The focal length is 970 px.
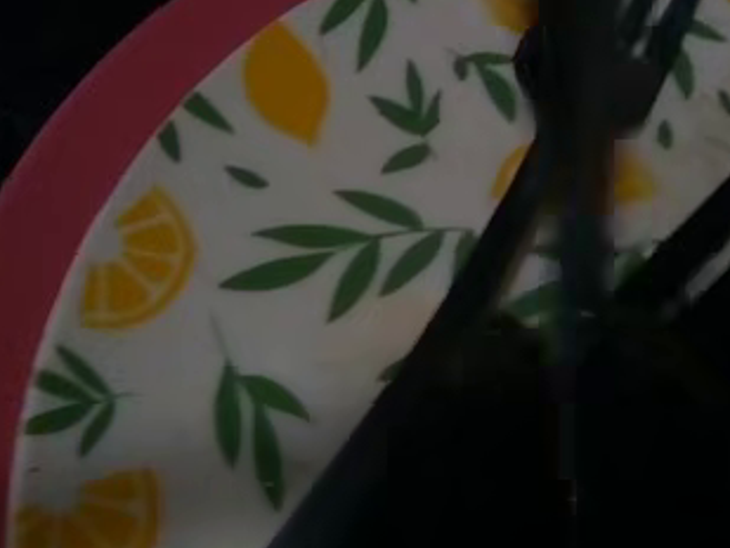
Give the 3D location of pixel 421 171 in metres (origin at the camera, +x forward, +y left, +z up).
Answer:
(0.140, -0.009, 0.015)

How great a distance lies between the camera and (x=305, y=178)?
0.138 m

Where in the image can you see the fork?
(646, 74)

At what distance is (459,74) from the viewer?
14.9cm

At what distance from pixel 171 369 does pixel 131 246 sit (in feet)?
0.058

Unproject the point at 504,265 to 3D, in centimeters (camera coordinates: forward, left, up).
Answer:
(12.9, -1.9, 0.1)

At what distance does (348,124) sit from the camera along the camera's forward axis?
0.143 meters

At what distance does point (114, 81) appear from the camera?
137 mm

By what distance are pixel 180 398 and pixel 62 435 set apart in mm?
14

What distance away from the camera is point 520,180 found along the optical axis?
0.139 metres

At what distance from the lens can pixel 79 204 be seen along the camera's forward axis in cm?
12.9

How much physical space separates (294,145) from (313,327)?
0.093 feet

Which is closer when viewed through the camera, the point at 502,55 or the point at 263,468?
the point at 263,468

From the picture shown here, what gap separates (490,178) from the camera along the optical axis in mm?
140

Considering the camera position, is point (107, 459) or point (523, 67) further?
point (523, 67)

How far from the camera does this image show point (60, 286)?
124 millimetres

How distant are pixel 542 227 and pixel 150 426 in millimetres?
57
